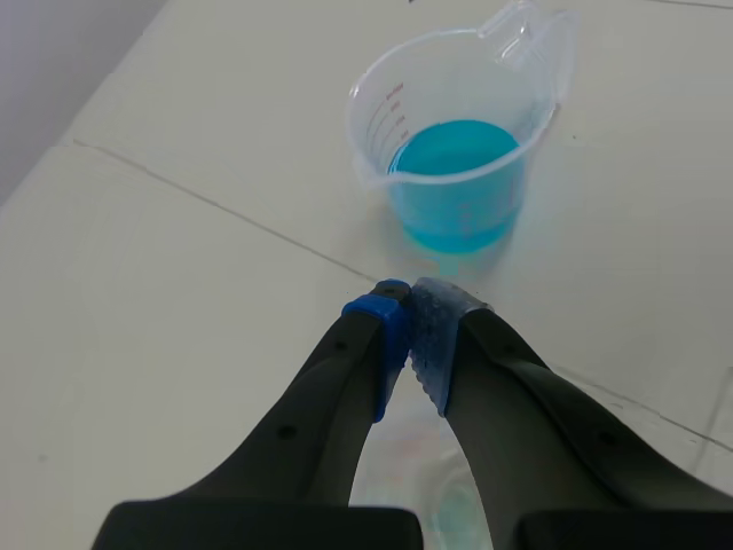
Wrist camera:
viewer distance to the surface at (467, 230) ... 236 mm
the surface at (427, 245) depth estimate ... 262 mm
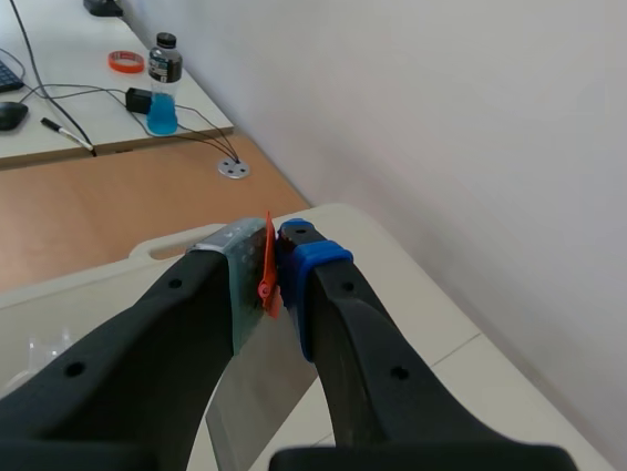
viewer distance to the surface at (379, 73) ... 735 mm
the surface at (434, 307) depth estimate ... 560 mm
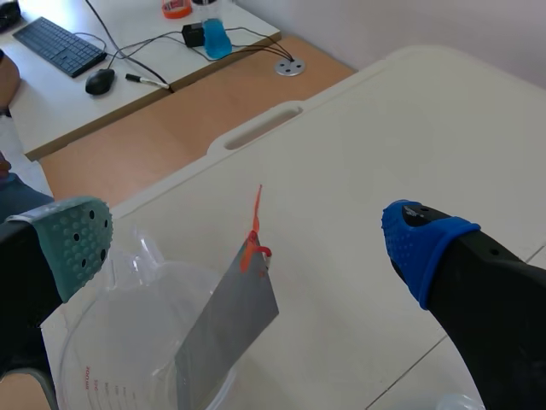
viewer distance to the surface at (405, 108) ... 370 mm
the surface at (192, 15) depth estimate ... 989 mm
